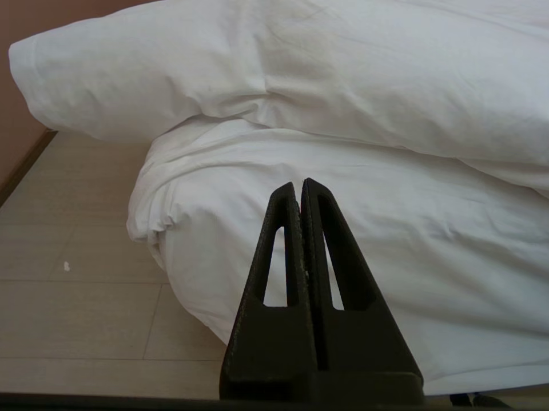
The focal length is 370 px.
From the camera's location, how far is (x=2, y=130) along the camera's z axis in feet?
3.825

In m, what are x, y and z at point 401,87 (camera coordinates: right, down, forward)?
(0.107, -0.101, 0.321)

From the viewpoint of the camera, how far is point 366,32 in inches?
13.17

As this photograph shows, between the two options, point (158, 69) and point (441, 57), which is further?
point (158, 69)

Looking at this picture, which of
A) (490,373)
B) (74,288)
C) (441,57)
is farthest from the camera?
(74,288)

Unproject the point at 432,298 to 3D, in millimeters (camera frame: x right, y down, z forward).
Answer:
(170, 101, 407)

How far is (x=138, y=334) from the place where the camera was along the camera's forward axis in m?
0.859

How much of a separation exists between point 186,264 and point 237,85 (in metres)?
0.203

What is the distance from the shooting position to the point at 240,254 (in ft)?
1.282

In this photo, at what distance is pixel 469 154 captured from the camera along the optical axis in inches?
13.06

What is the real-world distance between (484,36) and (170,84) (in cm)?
29.7

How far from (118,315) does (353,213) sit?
738 mm

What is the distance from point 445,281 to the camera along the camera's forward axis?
397 millimetres

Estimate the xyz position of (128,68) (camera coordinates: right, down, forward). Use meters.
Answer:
(-0.159, -0.149, 0.401)

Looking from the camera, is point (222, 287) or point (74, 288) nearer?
point (222, 287)

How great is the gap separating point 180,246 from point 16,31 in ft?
4.226

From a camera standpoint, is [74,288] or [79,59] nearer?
[79,59]

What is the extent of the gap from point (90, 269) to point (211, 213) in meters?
0.757

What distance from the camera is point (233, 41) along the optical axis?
0.369 meters

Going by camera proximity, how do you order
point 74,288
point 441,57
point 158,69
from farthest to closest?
point 74,288
point 158,69
point 441,57

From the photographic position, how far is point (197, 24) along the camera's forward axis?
1.234ft

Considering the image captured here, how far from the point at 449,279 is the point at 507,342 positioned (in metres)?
0.135

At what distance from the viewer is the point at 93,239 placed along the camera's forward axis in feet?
3.415
